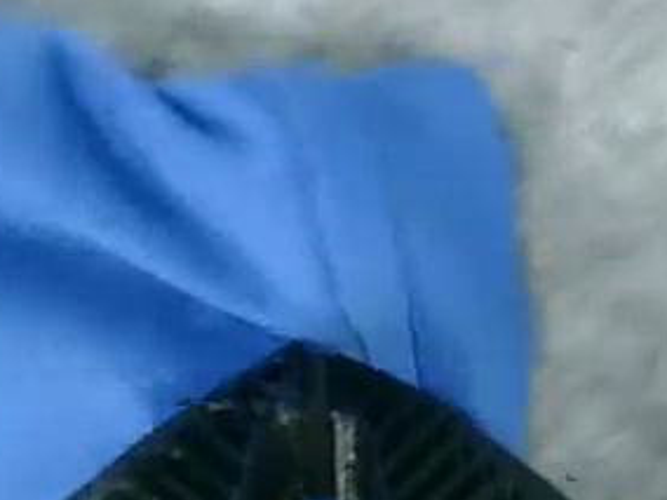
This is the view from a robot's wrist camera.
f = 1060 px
So how far away from us is the spot at [306, 449] in this picture? (Unit: cm) A rough figure will do.
Approximately 12 cm.

What's the depth of the spot at [529, 487] in this frame? (Unit: cm) A rough figure will do.
Approximately 10 cm.

The spot at [27, 468] is how far from the camera? (Unit: cm) A rough figure will do.
Approximately 12 cm.

How far back from the lens is the spot at [625, 224]? (Unit: cm) A rough figure will do.
Approximately 11 cm.

What distance separates the spot at [337, 92] from the camera? (Unit: cm) A rough figure will do.
Approximately 11 cm.

Work out how far the spot at [259, 226] is from the camera's viewpoint. (Unit: cm) A rough figure will do.
Approximately 11 cm.

Distance of the spot at [574, 484] from camera < 5 cm? Answer yes or no.
No.

